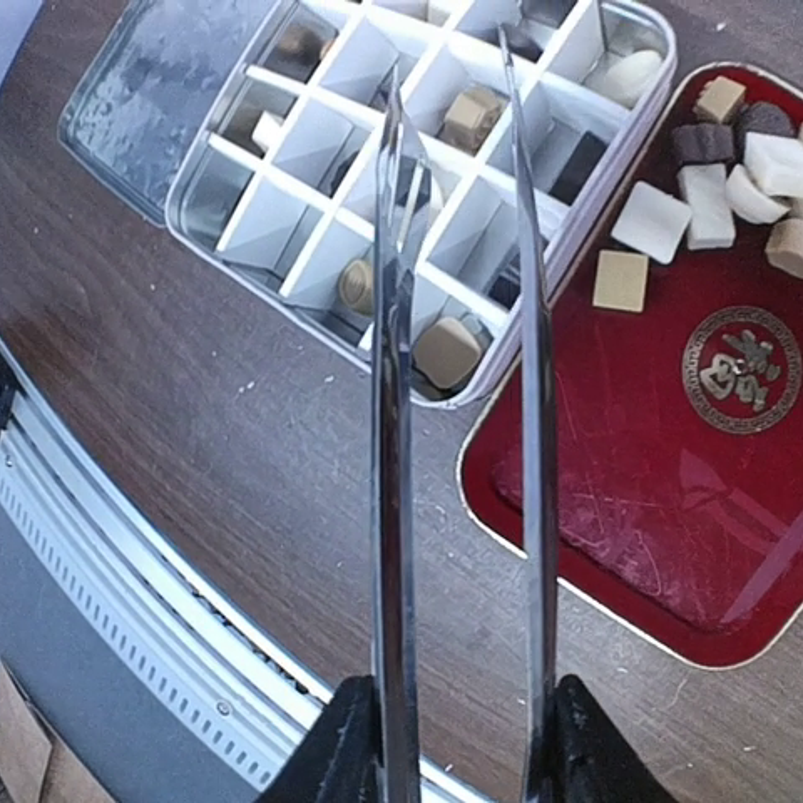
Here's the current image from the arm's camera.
> Is the horizontal gap from the white divided box at pixel (x=280, y=216) to the left edge bigger than half the image width?
no
> Nudging the white divided box at pixel (x=280, y=216) so it sits further from the image's vertical centre line means moving it which way, right or left?
left
